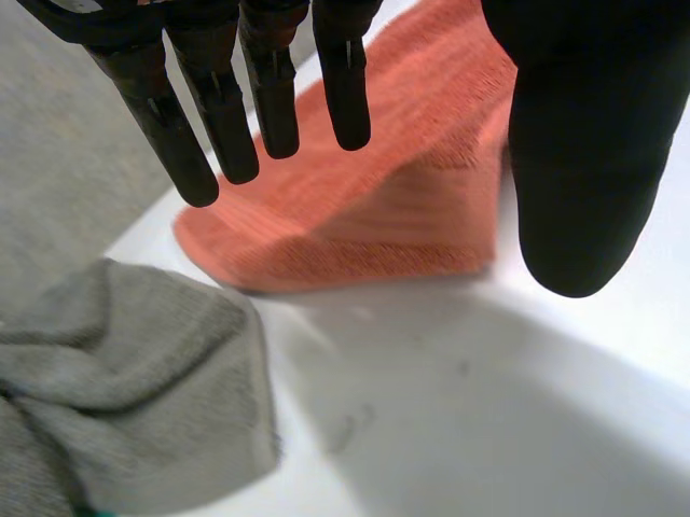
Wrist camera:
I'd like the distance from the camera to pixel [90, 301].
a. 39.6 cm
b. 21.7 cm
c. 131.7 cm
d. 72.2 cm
a
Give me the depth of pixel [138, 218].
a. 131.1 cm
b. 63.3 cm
b
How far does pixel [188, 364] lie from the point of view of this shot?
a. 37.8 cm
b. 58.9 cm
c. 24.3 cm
c
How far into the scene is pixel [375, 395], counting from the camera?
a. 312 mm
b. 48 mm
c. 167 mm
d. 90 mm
c
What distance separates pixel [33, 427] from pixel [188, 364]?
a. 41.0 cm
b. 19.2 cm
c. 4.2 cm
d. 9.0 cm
d
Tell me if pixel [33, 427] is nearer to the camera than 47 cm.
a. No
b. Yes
b
